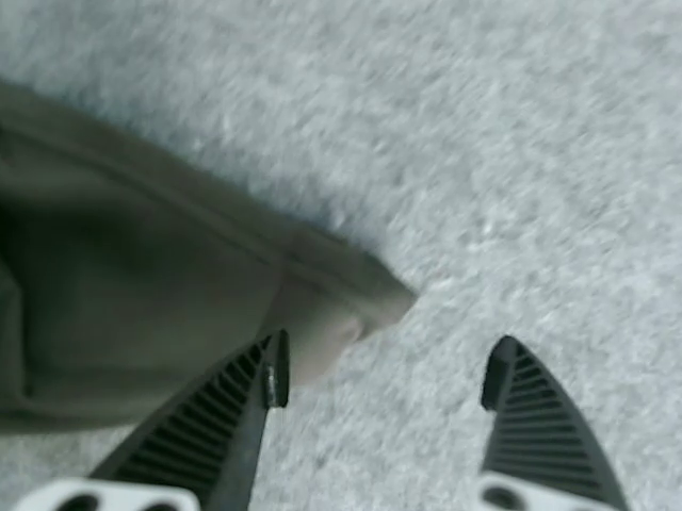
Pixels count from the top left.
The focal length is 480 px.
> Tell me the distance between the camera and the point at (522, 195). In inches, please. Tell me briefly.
About 7.4 in from the camera.
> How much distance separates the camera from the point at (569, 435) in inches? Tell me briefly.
3.4 in, roughly.
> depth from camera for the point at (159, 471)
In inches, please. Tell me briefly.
Approximately 3.2 in.
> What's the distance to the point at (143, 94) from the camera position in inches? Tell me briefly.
7.1 in.
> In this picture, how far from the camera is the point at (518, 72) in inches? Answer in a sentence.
The camera is 7.6 in from the point at (518, 72).
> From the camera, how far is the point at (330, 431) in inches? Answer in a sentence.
It's roughly 6.9 in from the lens.
